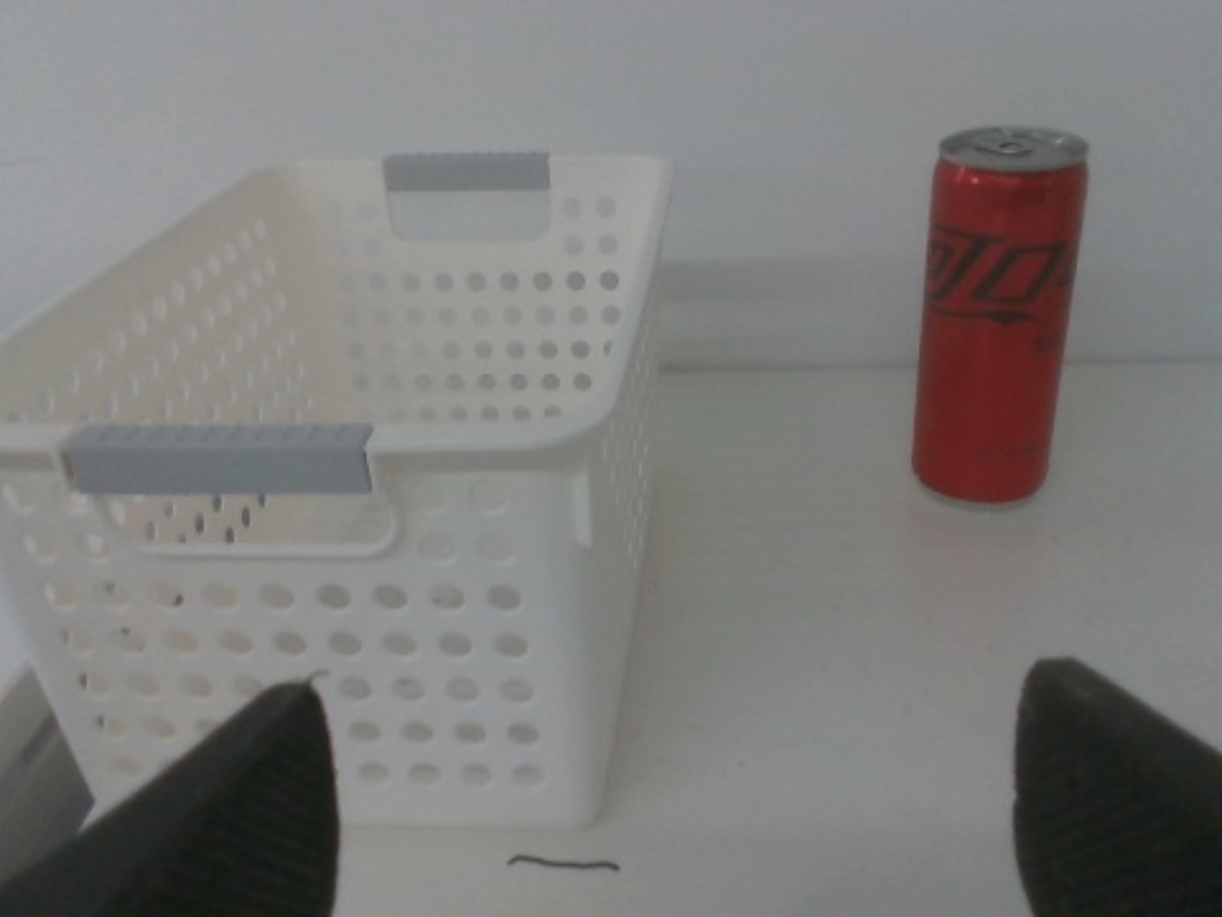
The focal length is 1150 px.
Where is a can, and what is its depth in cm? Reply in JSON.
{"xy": [994, 322], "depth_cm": 43.8}
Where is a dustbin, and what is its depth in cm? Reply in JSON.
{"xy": [332, 485], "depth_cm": 25.8}
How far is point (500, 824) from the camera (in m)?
0.335
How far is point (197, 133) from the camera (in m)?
0.580
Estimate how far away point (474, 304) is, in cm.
51.3
